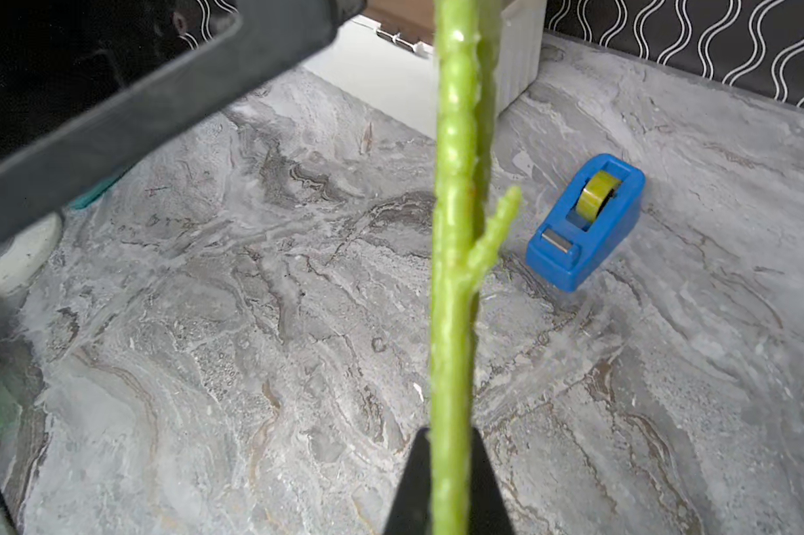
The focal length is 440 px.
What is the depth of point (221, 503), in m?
0.31
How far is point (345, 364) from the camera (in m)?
0.36
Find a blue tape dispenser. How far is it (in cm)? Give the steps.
Location: (593, 216)
Edges: (548, 280), (629, 165)
Size in the image = √((629 - 548)² + (280 - 165)²) = 141 px
Physical size ≈ 12.5 cm
Distance from the camera = focal length · physical size / size in the image = 440 · 12.5 / 141 = 39.0 cm
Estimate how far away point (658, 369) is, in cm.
33.7
